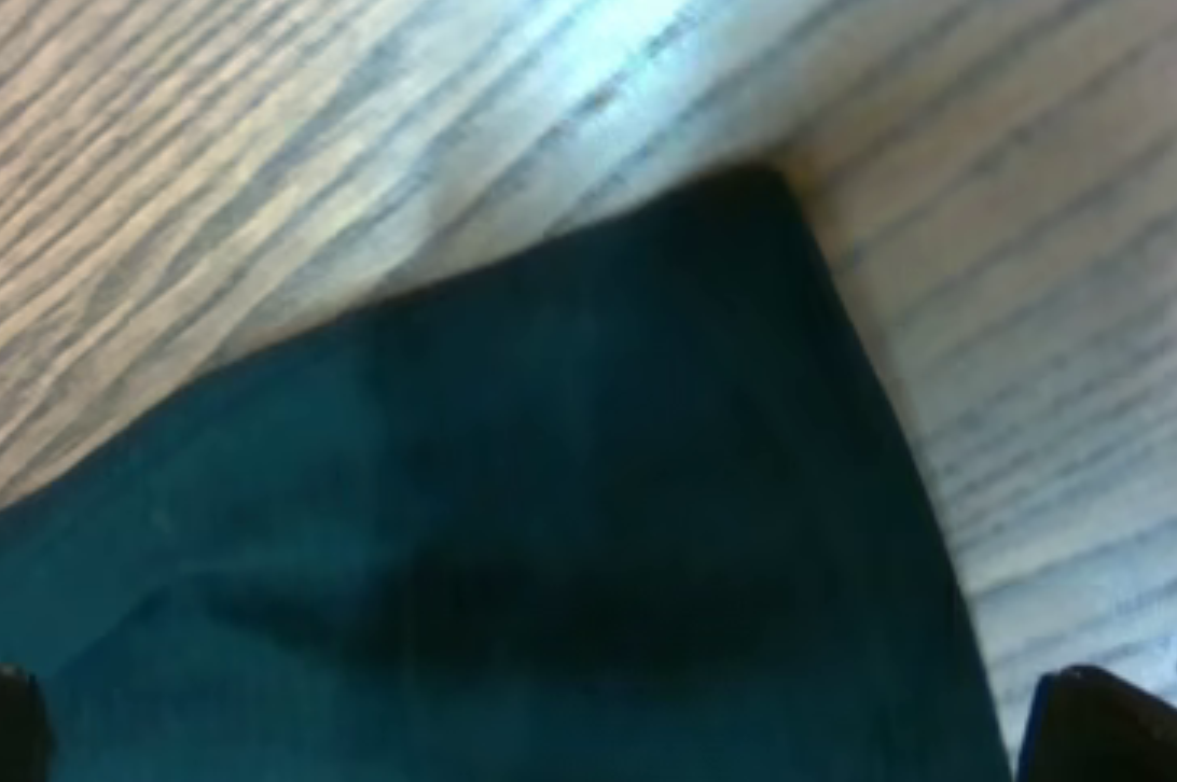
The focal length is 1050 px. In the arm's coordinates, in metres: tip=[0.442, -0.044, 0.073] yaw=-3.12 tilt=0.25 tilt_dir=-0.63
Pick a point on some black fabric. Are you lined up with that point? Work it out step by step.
Black fabric: pixel (483, 618)
Going straight down, the gripper lands at: (633, 423)
Gap right in the picture ≈ -0.025 m
Gap up in the picture ≈ -0.038 m
Picture right, in the arm's axes = (cos(yaw), sin(yaw)) = (cos(-3.12), sin(-3.12)) = (-1.000, -0.022)
Picture up, in the arm's axes = (-sin(yaw), cos(yaw)) = (0.022, -1.000)
Move = gap right * picture right + gap up * picture up = -0.025 * (-1.000, -0.022) + (-0.038) * (0.022, -1.000) = (0.024, 0.039) m
New position = tip + move = (0.442, -0.044) + (0.024, 0.039) = (0.466, -0.005) m
Distance to move = sqrt(0.024^2 + 0.039^2) = 0.046 m
Lined up (within 0.02 m)? 0.046 >= 0.02, so no
